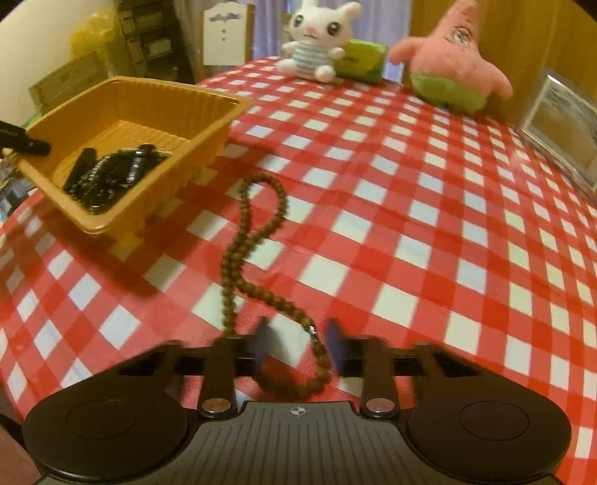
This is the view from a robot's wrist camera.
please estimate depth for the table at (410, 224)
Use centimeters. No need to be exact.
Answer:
It's roughly 23 cm from the lens.
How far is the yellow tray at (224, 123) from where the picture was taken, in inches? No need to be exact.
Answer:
Around 9 in.
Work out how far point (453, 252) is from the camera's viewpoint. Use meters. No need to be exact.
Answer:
Roughly 0.21 m from the viewpoint.
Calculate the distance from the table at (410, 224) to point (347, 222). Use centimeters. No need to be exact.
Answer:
Roughly 6 cm.
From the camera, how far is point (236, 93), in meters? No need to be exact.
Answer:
Estimated at 0.42 m.
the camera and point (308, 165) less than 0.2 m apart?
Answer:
no
